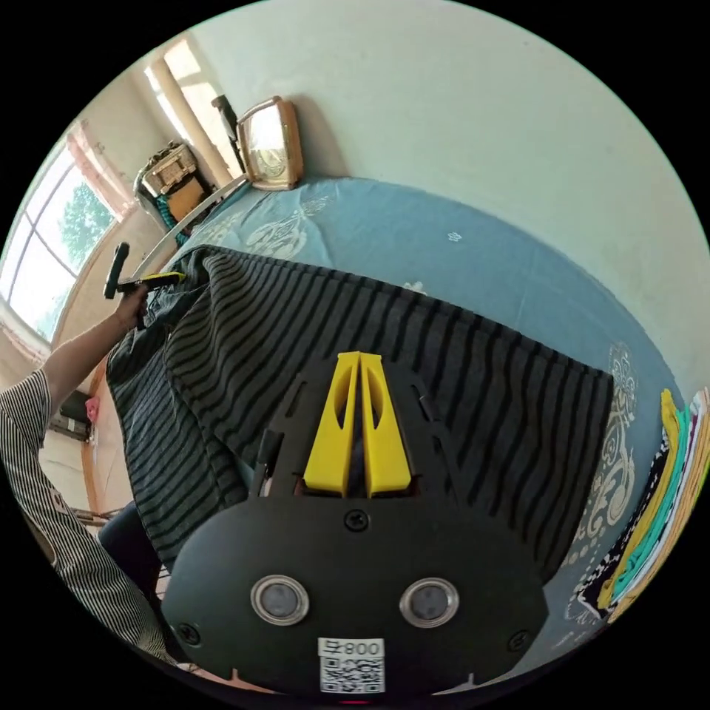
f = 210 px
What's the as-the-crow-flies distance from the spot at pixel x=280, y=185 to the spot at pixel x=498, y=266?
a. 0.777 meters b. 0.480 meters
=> a.
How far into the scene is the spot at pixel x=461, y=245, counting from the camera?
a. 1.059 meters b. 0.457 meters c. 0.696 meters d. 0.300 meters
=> d.
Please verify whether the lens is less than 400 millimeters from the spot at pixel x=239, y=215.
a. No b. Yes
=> a.
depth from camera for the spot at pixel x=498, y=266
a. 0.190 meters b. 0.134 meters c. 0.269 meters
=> c.
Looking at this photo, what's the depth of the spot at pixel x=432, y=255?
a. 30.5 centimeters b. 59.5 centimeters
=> a.
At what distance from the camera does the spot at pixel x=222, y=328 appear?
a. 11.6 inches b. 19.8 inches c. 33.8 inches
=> a.
